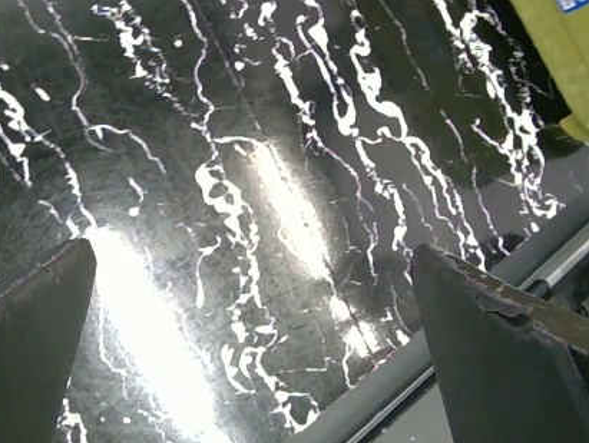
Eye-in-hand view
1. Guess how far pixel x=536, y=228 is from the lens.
55.3 centimeters
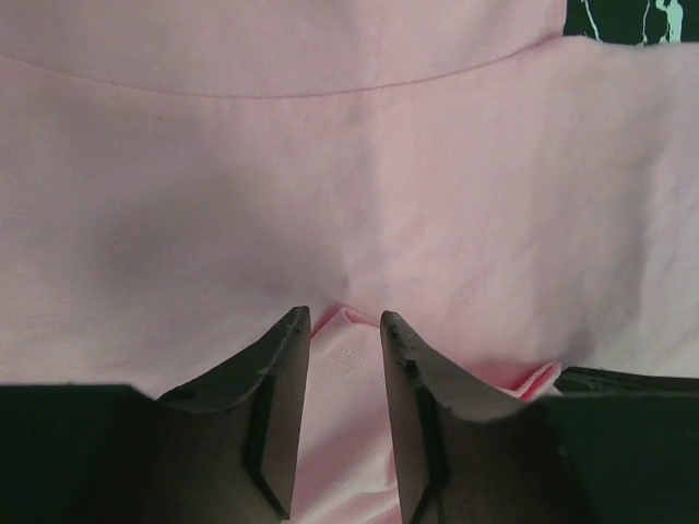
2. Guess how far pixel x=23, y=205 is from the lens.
12.2 centimeters
